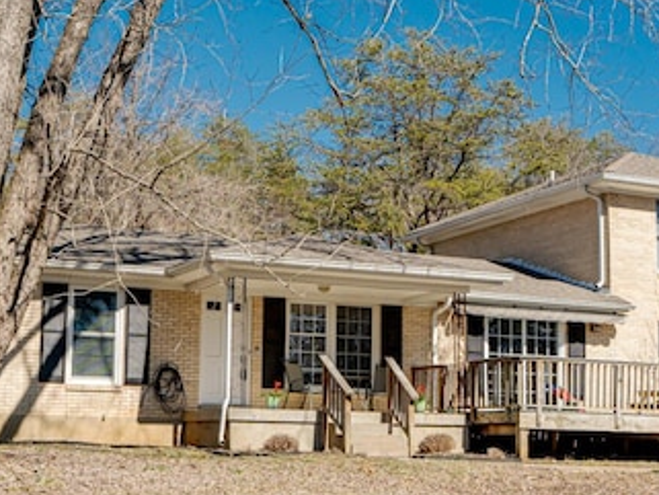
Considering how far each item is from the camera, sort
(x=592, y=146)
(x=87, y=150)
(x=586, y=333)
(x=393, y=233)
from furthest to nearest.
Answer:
(x=592, y=146) → (x=393, y=233) → (x=586, y=333) → (x=87, y=150)

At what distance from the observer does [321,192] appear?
34.0m

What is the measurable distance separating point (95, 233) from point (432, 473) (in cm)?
814

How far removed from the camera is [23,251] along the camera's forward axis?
11453 mm

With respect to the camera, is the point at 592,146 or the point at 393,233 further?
the point at 592,146

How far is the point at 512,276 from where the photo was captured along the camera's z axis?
17.7 meters

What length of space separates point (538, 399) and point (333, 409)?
121 inches

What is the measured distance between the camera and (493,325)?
19527mm

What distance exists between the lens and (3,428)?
15534 millimetres

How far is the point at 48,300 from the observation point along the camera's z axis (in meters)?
16.1

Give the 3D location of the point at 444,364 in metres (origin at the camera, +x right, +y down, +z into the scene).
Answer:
(1.95, 1.99, 18.20)

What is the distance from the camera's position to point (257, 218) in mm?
31533

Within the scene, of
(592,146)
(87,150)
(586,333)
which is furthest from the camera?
(592,146)

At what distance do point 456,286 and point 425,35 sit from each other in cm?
649

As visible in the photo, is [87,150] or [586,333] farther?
[586,333]

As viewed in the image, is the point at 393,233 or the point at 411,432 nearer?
the point at 411,432

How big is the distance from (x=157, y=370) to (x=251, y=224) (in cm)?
1384

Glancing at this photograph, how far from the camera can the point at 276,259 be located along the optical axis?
14.2 m

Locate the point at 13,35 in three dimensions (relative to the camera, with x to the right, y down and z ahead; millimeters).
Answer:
(-3179, -2121, 10831)

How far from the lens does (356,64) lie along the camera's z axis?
105ft

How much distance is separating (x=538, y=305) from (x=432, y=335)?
2.05m

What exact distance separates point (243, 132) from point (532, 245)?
1552 centimetres

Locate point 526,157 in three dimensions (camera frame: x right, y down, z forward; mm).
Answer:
(6293, -2868, 34865)
